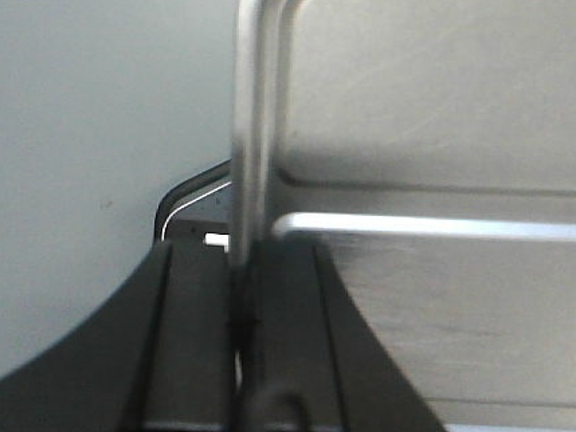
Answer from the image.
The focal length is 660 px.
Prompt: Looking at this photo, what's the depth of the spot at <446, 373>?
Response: 15.3 cm

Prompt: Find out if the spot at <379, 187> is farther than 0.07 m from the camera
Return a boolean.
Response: true

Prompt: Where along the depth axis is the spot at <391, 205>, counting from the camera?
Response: 13.0 cm

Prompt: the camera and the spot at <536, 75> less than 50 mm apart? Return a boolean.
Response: false

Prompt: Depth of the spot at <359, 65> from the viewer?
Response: 12.3 cm

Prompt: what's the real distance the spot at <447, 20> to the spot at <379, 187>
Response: 3.3 cm

